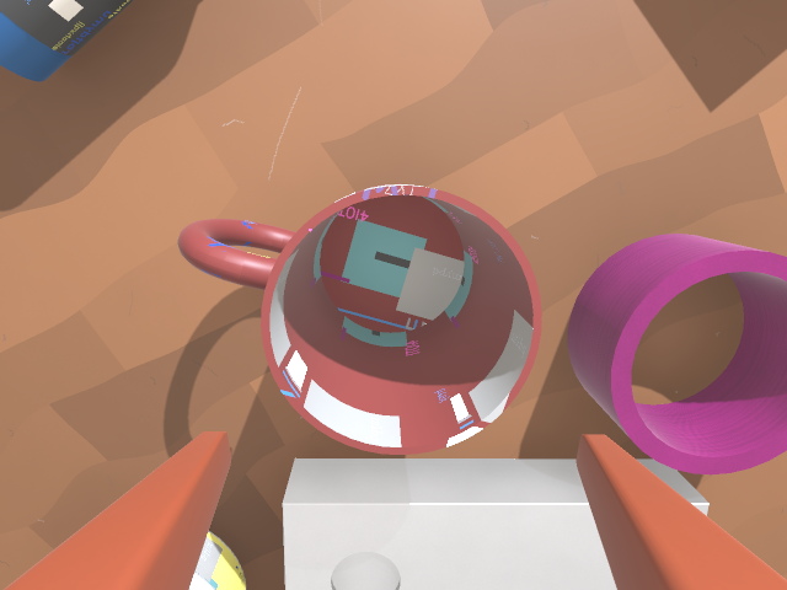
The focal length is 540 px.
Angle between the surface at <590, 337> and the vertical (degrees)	0 degrees
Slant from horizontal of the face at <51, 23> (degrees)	60 degrees
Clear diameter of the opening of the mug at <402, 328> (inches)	2.8 inches
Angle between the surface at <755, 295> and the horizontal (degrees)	90 degrees
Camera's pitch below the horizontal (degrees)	76 degrees
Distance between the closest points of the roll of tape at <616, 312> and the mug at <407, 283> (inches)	2.0 inches
